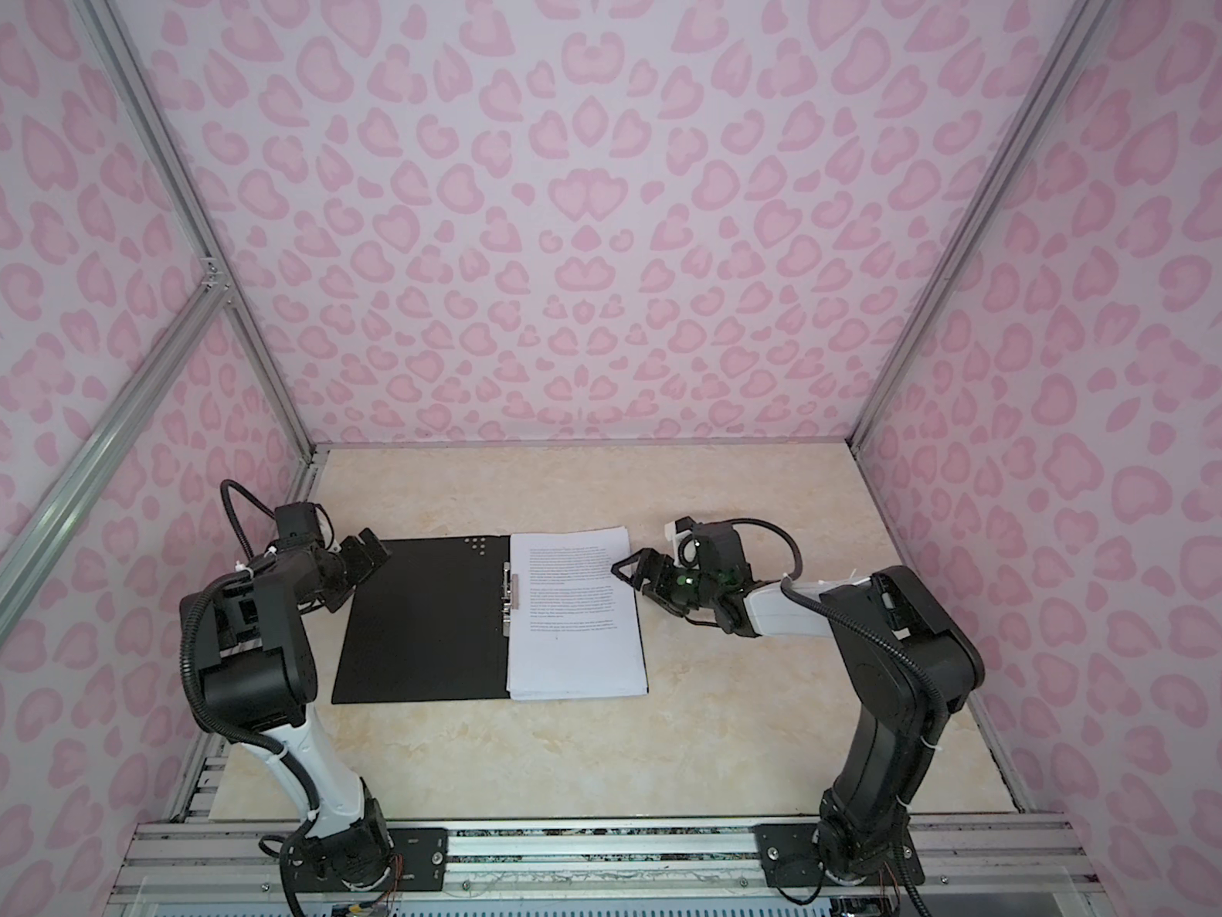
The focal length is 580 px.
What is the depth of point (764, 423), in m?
1.23
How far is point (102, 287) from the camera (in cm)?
73.6
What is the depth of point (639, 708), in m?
0.88
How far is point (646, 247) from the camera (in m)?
0.95
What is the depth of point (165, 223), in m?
0.85
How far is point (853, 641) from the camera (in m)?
0.53
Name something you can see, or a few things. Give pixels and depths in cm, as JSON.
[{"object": "aluminium frame strut", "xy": [5, 586], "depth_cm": 56.3}]
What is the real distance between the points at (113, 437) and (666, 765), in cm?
84.1
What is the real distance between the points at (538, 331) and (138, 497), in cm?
67.9
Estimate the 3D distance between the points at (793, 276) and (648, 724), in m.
0.77
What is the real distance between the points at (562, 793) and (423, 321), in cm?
80.8
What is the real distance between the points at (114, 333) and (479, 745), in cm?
74.4
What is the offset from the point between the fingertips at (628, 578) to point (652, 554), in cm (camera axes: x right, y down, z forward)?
2.6, -4.9, -8.3
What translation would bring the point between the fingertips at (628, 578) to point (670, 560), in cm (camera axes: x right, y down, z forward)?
5.3, -4.0, -8.4
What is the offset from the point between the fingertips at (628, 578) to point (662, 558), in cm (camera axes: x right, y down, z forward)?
4.0, -4.3, -9.3
